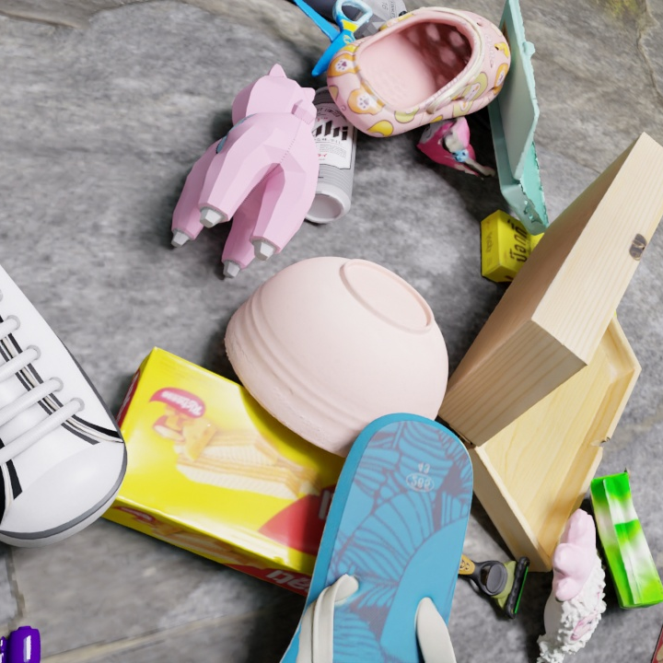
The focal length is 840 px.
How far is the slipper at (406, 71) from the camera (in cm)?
66.1
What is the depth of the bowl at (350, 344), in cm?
53.4
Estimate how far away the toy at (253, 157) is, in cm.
56.6
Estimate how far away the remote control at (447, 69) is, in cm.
77.4
